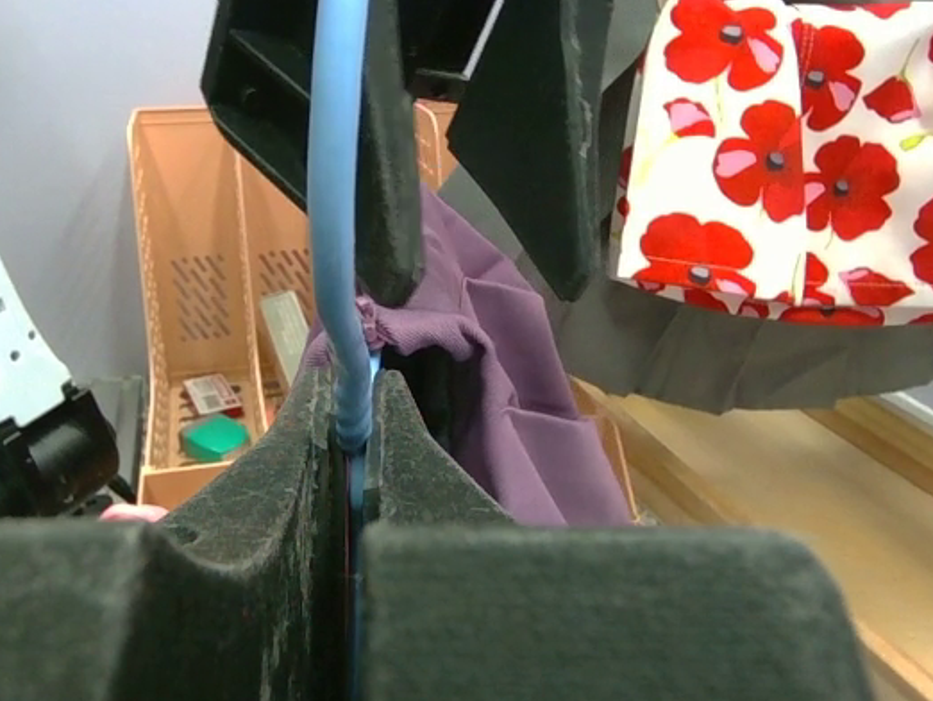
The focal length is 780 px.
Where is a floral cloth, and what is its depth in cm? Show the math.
Location: (839, 197)
Opposite edges: (874, 325), (883, 3)
Span in the image = sqrt((883 - 874)**2 + (325 - 3)**2) = 322 px
Actual span ~ 18.0 cm
Distance from the camera = focal length * actual span / span in the image = 780 * 18.0 / 322 = 43.6 cm
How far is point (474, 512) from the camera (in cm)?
8.1
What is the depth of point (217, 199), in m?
0.69
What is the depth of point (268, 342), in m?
0.72
